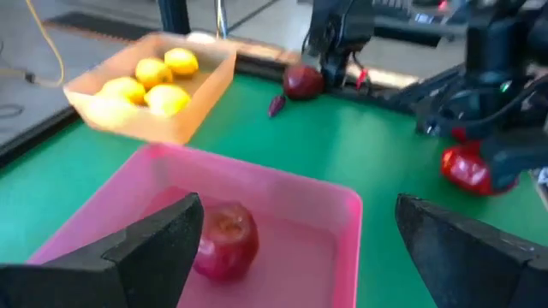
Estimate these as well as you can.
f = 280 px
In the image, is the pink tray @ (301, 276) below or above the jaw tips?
The pink tray @ (301, 276) appears below the jaw tips in the image.
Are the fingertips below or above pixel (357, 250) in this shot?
The fingertips appear above pixel (357, 250) in the shot.
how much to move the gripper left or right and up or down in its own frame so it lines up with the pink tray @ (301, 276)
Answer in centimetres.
Shift 1.6cm right and 16.1cm down.
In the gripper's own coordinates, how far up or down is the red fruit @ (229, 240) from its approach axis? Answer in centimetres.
Move 9.1cm down.
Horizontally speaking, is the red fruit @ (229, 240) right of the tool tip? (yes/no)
No
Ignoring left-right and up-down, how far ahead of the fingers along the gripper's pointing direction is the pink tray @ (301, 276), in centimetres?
13.3cm or so.
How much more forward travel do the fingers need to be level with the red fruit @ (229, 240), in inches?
I'd say 3.9in.
